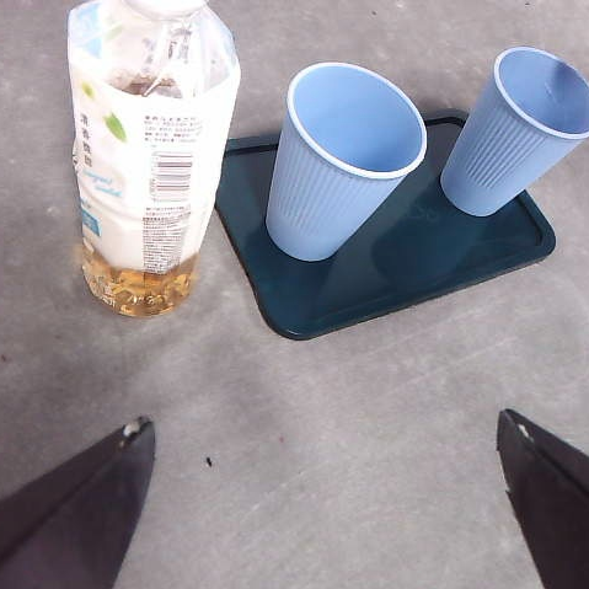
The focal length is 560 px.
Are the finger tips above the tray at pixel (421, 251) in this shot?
no
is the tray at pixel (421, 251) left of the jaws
no
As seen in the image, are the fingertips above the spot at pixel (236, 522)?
yes
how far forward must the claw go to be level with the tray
29.3 centimeters
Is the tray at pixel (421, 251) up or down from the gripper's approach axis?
down
